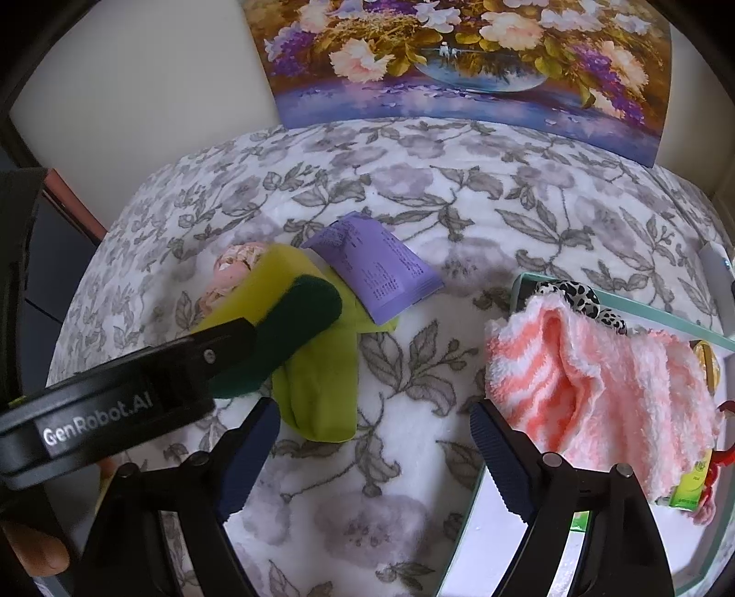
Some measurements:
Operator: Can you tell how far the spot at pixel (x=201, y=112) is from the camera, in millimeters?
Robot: The depth is 384 millimeters.
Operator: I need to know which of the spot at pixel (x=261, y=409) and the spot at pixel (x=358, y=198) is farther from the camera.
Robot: Farther: the spot at pixel (x=358, y=198)
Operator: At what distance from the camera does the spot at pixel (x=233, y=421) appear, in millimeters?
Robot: Somewhere near 190 millimeters.
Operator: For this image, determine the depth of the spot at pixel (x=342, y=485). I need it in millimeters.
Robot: Depth: 159 millimeters.
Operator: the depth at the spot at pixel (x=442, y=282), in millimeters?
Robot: I'd estimate 203 millimeters.
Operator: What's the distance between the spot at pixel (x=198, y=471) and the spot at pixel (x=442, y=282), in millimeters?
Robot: It comes to 189 millimeters.
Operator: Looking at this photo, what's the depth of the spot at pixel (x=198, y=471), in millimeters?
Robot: Estimated at 61 millimeters.
